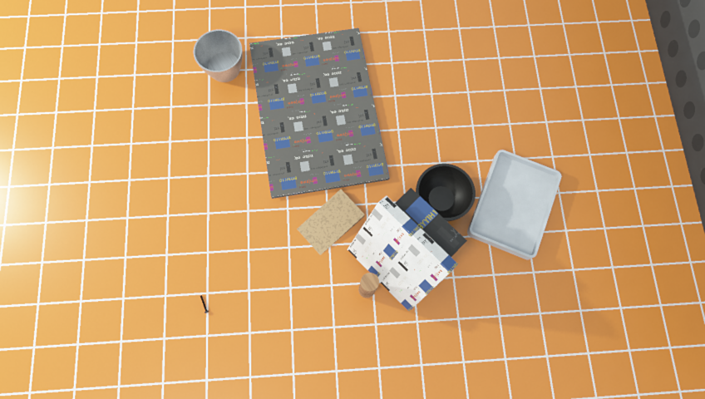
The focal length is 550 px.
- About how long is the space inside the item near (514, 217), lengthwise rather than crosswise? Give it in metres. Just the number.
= 0.13
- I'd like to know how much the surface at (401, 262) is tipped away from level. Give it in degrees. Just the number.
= 66
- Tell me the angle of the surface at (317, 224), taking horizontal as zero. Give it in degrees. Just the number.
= 8
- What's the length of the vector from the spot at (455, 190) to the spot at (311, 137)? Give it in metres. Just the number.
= 0.22
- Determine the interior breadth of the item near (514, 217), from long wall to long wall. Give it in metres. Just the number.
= 0.09
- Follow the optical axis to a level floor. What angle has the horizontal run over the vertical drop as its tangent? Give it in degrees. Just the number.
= 17
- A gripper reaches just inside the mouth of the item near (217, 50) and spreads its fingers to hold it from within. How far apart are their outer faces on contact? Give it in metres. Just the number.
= 0.06
